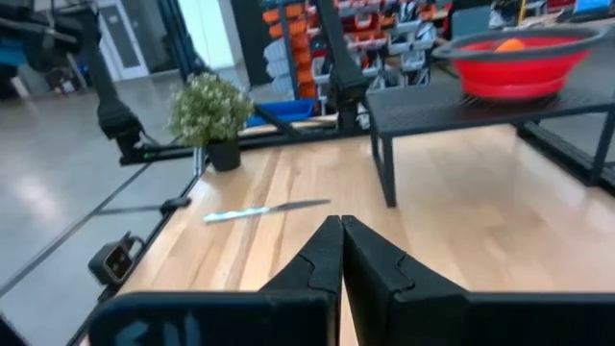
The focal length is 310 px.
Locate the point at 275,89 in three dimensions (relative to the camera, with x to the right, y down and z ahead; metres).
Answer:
(-0.318, -0.816, 2.996)

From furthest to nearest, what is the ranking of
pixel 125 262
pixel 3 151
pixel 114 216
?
pixel 3 151 > pixel 114 216 > pixel 125 262

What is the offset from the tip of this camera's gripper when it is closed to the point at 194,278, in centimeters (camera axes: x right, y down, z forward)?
(-17.3, 13.0, 33.2)

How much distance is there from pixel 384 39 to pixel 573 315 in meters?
2.37

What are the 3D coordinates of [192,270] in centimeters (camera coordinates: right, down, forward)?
(-17.0, 14.2, 45.5)

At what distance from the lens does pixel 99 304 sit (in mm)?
420

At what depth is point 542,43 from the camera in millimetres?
514

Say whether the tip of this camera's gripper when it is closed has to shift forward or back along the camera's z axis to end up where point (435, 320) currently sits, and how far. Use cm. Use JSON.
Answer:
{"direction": "back", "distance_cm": 6.8}

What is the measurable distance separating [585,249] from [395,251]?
444mm

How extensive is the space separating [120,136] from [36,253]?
1912 mm

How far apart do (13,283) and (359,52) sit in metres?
2.57

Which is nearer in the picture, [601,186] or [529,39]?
[601,186]

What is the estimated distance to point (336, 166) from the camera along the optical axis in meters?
0.66

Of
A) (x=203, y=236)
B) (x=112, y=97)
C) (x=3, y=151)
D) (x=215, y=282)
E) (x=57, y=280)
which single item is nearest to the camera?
(x=215, y=282)

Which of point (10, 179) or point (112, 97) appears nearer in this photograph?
point (112, 97)

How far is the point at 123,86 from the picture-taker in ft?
16.71

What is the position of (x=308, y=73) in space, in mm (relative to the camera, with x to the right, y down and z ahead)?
(6, -905, 2782)

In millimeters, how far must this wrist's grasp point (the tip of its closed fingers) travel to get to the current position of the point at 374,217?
401

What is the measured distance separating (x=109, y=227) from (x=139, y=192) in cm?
48.1

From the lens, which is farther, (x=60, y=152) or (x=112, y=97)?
(x=60, y=152)

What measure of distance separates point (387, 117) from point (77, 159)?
165.05 inches

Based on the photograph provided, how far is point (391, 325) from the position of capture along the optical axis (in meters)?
0.06

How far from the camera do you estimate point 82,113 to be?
5.33 meters

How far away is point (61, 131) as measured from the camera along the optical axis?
4.65 metres

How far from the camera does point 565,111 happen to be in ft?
1.36

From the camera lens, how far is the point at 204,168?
0.76 m

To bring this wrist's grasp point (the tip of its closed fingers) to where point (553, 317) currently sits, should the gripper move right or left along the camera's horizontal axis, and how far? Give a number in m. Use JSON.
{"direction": "right", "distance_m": 0.017}
